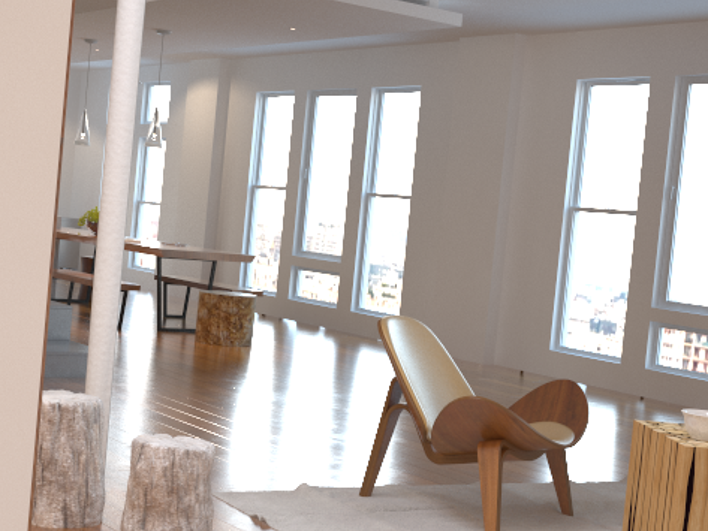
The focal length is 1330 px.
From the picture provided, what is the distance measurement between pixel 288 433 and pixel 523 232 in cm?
461

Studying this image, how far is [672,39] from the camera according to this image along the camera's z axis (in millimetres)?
9645

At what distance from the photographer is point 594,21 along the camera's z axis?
389 inches

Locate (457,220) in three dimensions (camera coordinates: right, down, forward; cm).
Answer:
(87, -38, 1125)

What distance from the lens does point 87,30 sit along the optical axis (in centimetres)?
1171

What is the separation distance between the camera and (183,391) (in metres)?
7.74

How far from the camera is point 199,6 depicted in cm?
965

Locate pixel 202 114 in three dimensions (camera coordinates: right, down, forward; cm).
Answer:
(-170, -169, 1485)

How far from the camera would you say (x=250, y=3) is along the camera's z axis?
30.5 feet

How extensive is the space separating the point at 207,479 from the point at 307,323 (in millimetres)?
8909

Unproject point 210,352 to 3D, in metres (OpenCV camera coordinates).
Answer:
(-1.07, 0.65, 9.87)

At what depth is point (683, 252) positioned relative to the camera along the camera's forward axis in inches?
376

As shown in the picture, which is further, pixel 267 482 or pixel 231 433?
pixel 231 433

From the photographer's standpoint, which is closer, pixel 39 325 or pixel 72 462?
pixel 39 325

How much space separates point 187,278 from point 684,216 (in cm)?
479

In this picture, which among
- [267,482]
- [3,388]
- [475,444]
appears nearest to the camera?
[3,388]

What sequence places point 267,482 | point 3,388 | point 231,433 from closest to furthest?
point 3,388 → point 267,482 → point 231,433

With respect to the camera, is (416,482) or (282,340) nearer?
(416,482)

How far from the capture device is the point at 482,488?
184 inches

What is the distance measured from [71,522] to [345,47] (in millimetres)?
8864

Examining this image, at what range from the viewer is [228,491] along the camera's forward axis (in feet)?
16.9

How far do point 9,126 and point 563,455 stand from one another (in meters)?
4.16

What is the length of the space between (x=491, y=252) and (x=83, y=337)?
336 centimetres
